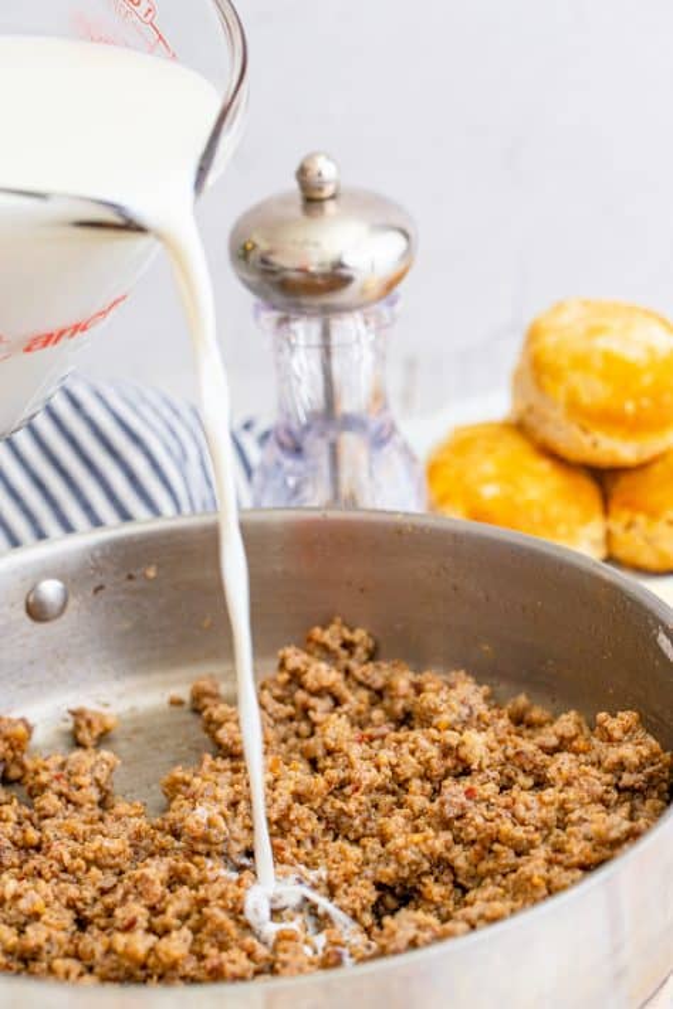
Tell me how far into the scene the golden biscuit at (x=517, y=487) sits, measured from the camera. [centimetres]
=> 81.9
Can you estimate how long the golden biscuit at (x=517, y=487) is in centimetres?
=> 6.3
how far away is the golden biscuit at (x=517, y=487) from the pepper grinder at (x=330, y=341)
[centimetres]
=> 8.1
